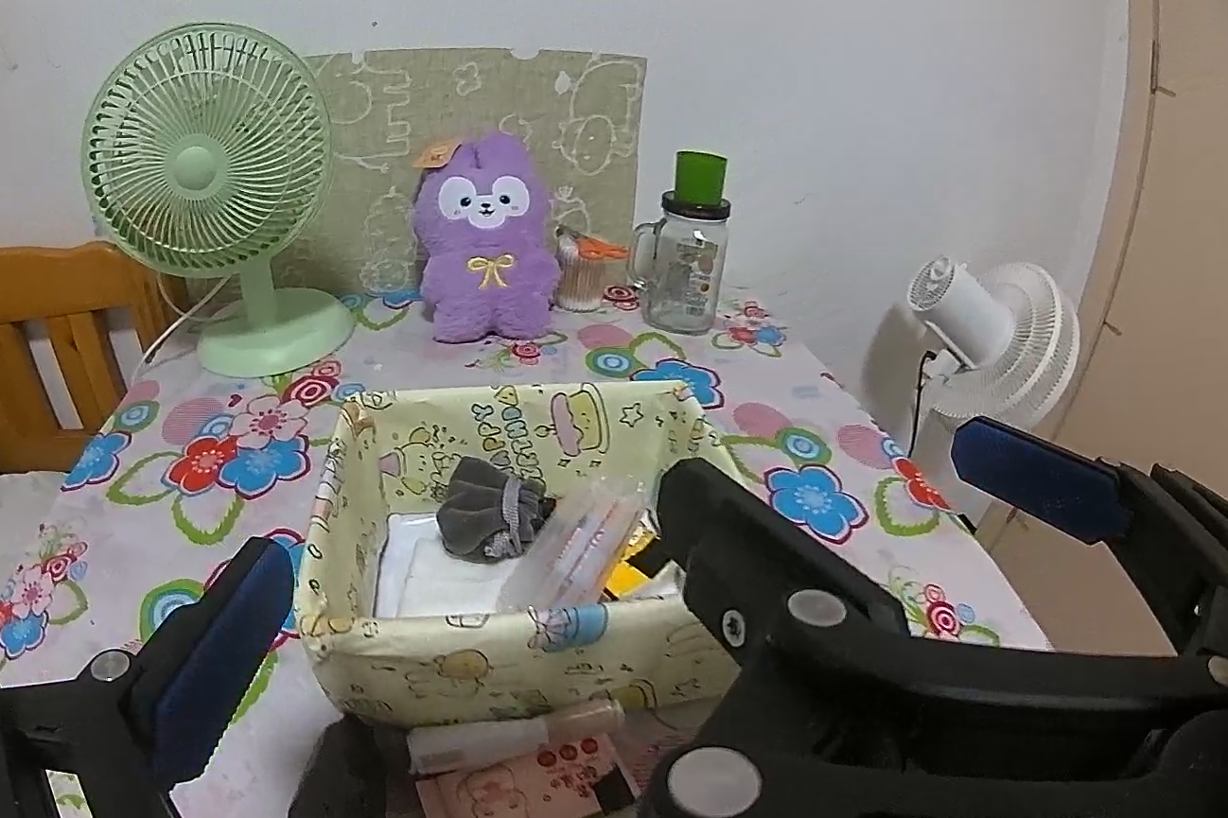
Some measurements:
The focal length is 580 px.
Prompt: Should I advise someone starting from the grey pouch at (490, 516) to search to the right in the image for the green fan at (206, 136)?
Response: No

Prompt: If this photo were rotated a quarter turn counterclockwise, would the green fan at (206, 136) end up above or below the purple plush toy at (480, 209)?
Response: Below

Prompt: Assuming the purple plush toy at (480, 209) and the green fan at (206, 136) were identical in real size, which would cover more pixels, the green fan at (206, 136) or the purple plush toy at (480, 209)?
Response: The green fan

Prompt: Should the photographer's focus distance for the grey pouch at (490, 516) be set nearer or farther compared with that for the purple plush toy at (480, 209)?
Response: Nearer

